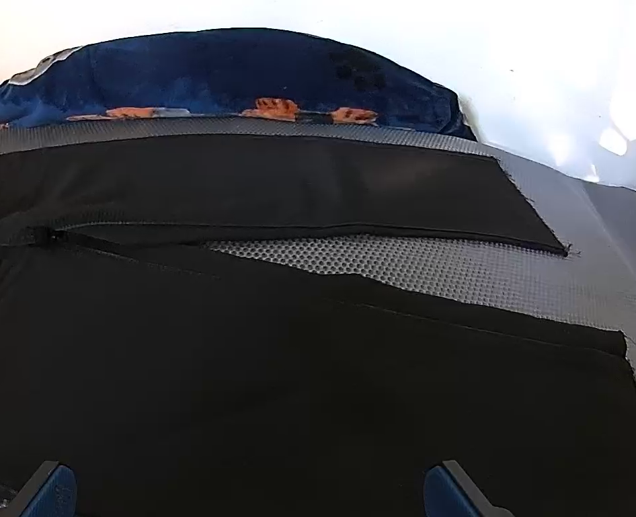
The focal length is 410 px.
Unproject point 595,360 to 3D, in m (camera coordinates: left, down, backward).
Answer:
(-0.237, 0.069, -0.282)

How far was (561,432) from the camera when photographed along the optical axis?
228 millimetres

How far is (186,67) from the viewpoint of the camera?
45.8cm

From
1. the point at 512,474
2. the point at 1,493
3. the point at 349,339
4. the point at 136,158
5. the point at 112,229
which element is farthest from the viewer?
the point at 136,158

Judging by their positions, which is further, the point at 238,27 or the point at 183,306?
the point at 238,27

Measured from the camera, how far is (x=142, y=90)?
45.9 centimetres

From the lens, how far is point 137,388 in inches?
8.34

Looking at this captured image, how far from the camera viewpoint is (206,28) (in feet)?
1.651

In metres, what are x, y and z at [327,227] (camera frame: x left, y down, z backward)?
(-0.009, -0.026, -0.352)

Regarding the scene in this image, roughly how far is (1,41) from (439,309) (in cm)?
72.3

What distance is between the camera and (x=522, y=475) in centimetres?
20.2

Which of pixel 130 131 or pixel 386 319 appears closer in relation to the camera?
pixel 386 319

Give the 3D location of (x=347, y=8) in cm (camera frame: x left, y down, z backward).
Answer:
(-5.5, -34.6, -49.4)

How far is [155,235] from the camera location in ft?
1.015

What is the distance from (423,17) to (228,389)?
21.32 inches

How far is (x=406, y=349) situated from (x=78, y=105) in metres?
0.492

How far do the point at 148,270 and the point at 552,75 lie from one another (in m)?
0.634

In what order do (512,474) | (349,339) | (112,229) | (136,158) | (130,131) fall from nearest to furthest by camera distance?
(512,474) < (349,339) < (112,229) < (136,158) < (130,131)

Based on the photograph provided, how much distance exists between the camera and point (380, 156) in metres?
0.469

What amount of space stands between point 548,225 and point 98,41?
0.647 m

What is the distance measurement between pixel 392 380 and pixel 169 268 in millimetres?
175

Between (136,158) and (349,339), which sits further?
(136,158)

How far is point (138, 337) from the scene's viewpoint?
9.40 inches
